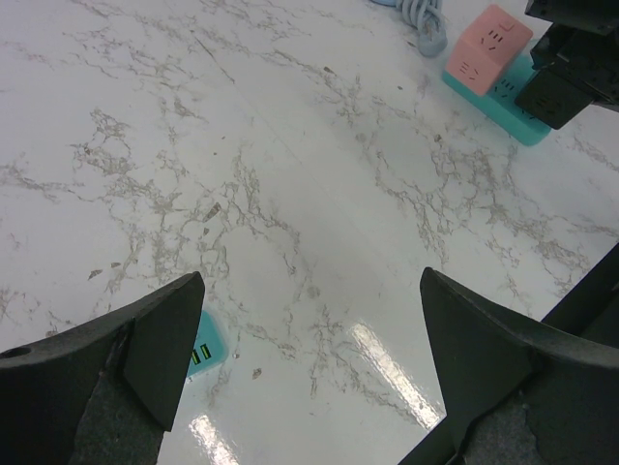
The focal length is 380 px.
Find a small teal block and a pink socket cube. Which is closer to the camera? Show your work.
Small teal block: pixel (497, 106), depth ~ 46.3 cm
Pink socket cube: pixel (495, 39), depth ~ 40.9 cm
Depths: 40.9 < 46.3
Closer: pink socket cube
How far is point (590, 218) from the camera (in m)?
0.45
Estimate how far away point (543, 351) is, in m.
0.07
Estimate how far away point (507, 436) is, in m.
0.08
